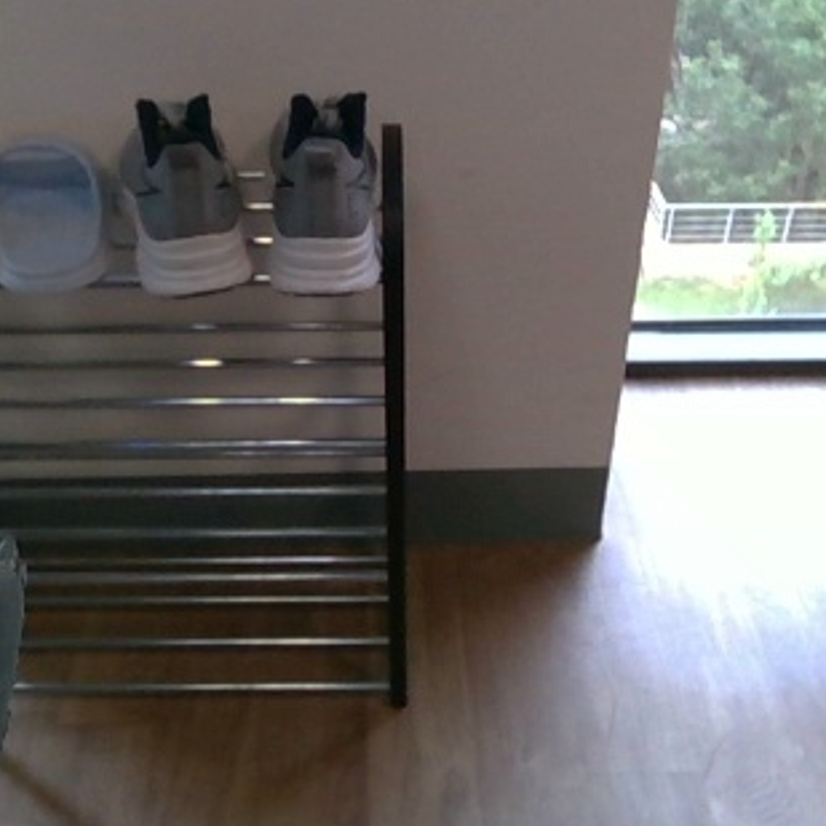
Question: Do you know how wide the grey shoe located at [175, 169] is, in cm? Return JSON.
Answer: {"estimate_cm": 8.6}

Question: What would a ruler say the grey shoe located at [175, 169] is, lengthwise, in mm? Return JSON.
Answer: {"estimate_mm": 148}

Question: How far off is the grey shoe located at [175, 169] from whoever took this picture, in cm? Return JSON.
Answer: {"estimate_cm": 82.4}

